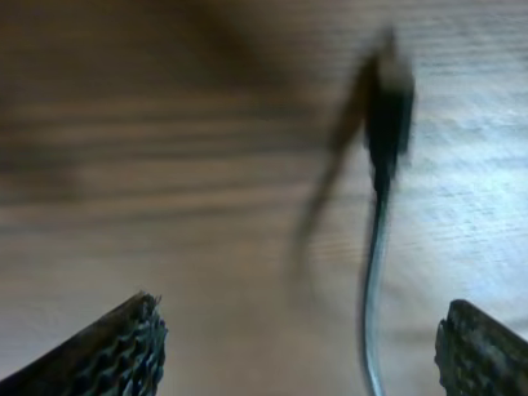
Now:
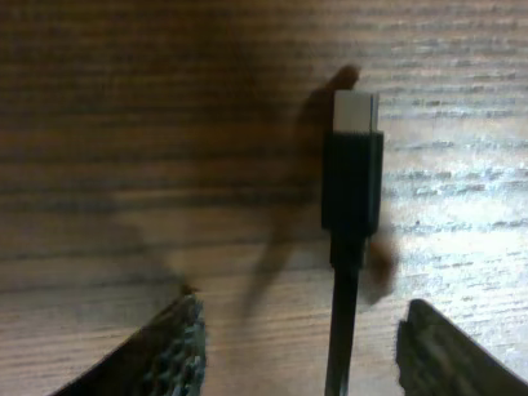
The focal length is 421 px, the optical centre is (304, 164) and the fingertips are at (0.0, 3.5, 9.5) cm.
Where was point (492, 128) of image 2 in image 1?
[486, 83]
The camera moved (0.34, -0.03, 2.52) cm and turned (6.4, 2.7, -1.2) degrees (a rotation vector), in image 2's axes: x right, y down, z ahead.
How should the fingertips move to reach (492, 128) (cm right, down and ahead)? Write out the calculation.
Same point in image 1: (486, 83)
Lens distortion: small
With the camera's turn undone = (486, 83) rotated by (-6.4, -2.7, 1.2) degrees = (462, 135)
Shift in x = 462 - 492 = -30 px
Pixels from centre = 462 - 304 = 158 px
Depth = (focal length * move right - pixels from centre * move ahead) / shift = (421 * 0.34 - 158 * 2.52) / (-30) = (143.14 - 398.16) / (-30) = -255.02 / (-30) = 8.5 cm
Right of the camera = (x - centre x) * depth / focal length = (492 - 304) * 8.5 / 421 = 3.8 cm
Down from the camera = (y - centre y) * depth / focal length = (128 - 164) * 8.5 / 421 = -0.7 cm
From the fingertips = (right, down, depth) - fingertips = (3.8, -0.7, 8.5) - (0.0, 3.5, 9.5) = (3.8, -4.2, -1.0) cm
Between the fingers? no
